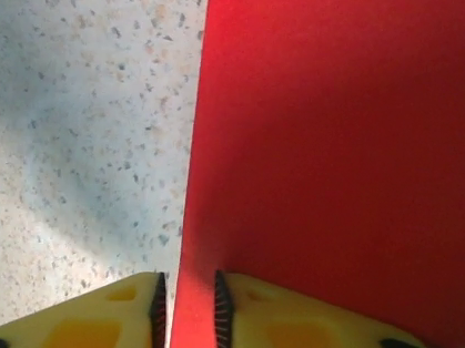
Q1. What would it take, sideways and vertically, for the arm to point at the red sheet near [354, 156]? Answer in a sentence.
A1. Lining the jaws up with the red sheet near [354, 156] requires a translation of 1.1 in to the right and 1.4 in up.

